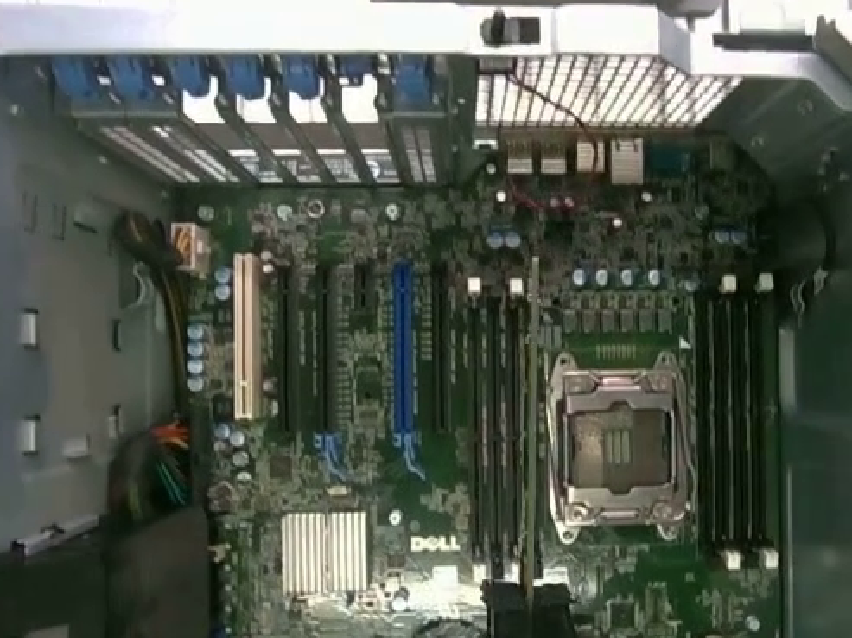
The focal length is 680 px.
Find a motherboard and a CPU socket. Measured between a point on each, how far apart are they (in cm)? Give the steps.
Motherboard: pixel (503, 377), depth ≈ 37.0 cm
CPU socket: pixel (619, 455), depth ≈ 37.1 cm
Offset across the image ≈ 7.6 cm
Depth offset = 37.1 − 37.0 = 0.1 cm
Straight-line distance = √(offset across the image² + depth offset²) = √(7.6² + 0.1²) = 7.6 cm
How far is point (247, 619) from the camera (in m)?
0.363
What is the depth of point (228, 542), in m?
0.363
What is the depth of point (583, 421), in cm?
37.0
